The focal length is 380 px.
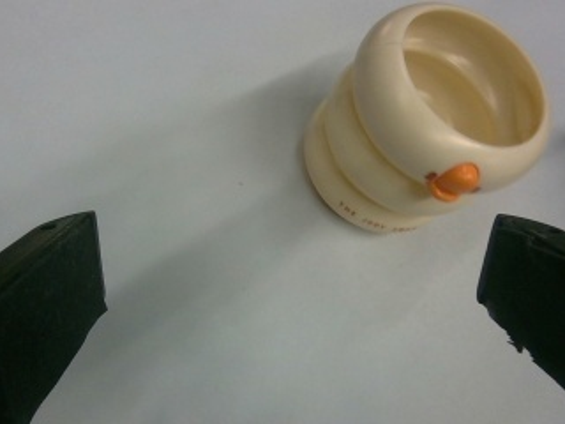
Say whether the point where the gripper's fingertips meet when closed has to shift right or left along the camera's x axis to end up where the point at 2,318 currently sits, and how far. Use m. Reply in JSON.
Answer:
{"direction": "left", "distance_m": 0.045}

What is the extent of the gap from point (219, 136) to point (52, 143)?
100 mm

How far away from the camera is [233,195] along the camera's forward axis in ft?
0.777

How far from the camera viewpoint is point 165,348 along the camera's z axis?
19.6 centimetres

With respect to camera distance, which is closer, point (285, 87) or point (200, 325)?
point (200, 325)

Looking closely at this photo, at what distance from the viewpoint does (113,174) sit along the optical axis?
0.715ft

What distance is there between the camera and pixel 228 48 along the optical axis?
27.4cm

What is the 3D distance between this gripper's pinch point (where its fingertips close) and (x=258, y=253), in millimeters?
118

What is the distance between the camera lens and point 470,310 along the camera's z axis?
0.261 m

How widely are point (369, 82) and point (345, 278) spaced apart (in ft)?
0.389

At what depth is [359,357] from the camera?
0.227m

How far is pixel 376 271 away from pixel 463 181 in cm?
9.4

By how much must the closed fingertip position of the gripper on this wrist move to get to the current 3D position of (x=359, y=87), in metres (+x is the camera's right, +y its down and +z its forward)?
(0.035, -0.066, 0.070)

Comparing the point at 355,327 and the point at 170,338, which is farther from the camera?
the point at 355,327

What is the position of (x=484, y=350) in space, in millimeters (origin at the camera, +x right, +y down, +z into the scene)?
(129, 89, 254)

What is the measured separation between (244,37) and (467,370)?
27.0cm

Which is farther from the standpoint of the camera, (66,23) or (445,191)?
(66,23)

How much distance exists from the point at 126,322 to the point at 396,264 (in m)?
0.169

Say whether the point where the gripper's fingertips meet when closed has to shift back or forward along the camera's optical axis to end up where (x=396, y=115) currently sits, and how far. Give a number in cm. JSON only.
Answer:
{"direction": "forward", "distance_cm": 6.0}

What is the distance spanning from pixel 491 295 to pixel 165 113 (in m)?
0.214

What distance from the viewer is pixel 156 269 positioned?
208 mm

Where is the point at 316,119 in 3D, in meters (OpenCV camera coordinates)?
(0.021, -0.058, 0.242)

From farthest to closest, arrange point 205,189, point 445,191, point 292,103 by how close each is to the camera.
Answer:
point 292,103
point 205,189
point 445,191

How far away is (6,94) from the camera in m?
0.213

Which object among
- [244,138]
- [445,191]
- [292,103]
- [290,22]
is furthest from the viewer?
[290,22]

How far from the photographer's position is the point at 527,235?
73 millimetres

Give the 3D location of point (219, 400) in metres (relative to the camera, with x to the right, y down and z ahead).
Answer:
(-0.033, 0.098, 0.196)
